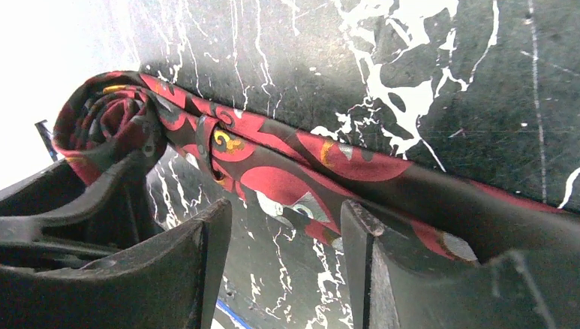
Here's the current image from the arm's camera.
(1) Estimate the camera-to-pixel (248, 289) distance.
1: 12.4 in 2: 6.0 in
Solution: 1: 12.4 in
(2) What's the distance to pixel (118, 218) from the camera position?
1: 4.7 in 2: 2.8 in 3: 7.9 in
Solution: 3: 7.9 in
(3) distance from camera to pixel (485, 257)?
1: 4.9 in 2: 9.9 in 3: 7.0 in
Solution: 1: 4.9 in
